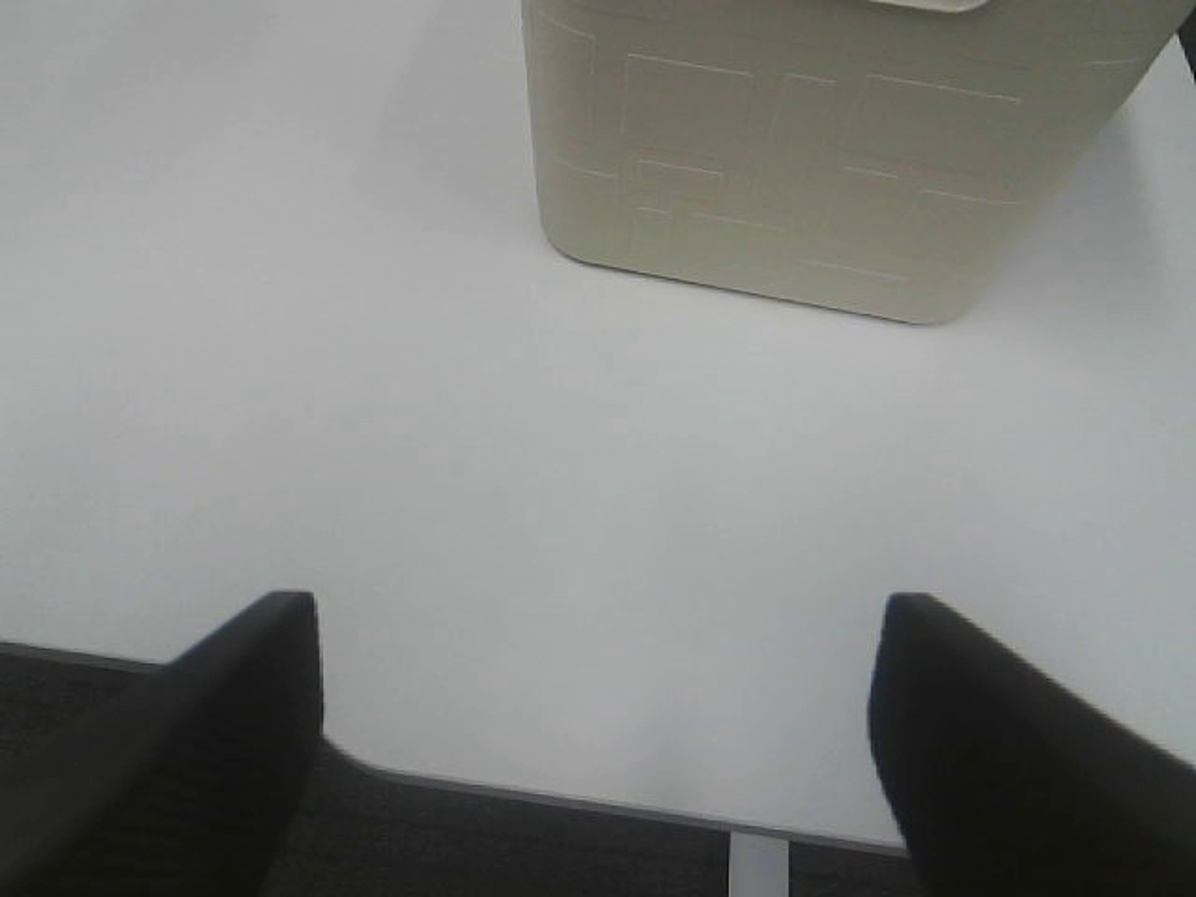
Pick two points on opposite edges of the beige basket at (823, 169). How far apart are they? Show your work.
Physical span: about 22.7 cm
Edges: (535, 162), (1075, 162)
Span in pixels = 1075 - 535 = 540 px
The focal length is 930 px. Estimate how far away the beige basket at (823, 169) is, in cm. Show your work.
Distance from the camera = focal length * physical span / span in pixels = 930 * 22.7 / 540 = 39.1 cm
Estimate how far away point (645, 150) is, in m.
0.403
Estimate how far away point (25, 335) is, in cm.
44.0
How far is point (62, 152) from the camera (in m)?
0.513
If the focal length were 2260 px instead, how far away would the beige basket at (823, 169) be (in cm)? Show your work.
Distance from the camera = focal length * physical span / span in pixels = 2260 * 22.7 / 540 = 95.0 cm
